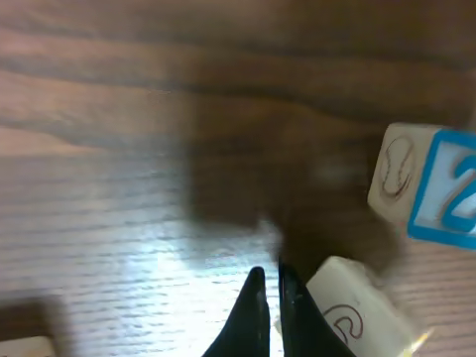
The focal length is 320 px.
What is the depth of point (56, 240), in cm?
11.1
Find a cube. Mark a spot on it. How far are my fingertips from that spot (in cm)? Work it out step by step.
Where the fingertips would meet: at (265, 295), depth ≈ 9.5 cm
Cube: at (452, 178), depth ≈ 8.3 cm
Forward = object depth - fingertip depth = 8.3 - 9.5 = -1.2 cm
Right of the fingertips ≈ 4.9 cm
Down from the fingertips ≈ -3.5 cm
Straight-line distance = sqrt(forward^2 + right^2 + down^2) = sqrt((-1.2)^2 + 4.9^2 + (-3.5)^2) = 6.1 cm
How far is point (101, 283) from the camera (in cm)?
11.5
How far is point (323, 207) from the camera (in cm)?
11.4
